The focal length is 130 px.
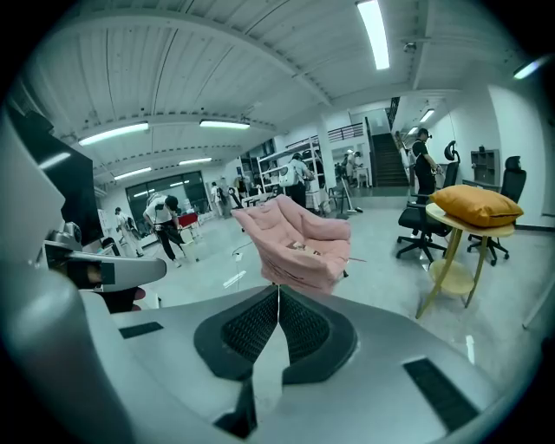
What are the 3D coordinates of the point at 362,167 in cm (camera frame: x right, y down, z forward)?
(300.9, -196.0, 412.7)

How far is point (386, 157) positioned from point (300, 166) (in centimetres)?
388.2

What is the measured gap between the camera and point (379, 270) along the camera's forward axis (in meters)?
1.087

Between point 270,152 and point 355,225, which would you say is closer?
point 355,225

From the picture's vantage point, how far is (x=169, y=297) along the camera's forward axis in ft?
4.128

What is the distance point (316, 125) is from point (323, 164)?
1094 mm

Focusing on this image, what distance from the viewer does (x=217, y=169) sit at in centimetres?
546.3

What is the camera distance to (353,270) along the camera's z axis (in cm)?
121.8

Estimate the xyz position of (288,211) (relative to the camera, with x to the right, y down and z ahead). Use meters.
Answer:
(0.085, -0.096, 1.188)

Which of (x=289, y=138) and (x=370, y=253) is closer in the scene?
(x=370, y=253)

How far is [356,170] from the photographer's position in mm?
4271

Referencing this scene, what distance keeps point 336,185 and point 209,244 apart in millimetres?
3396

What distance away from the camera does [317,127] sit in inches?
117.14

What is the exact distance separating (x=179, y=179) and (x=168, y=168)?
62.2 cm

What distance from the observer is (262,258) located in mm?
896

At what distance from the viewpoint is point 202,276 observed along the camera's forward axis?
165.6 cm

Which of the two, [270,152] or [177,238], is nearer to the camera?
[177,238]

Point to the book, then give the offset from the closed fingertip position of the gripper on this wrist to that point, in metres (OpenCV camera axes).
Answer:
(299, 245), offset (0.165, 0.132, 0.889)
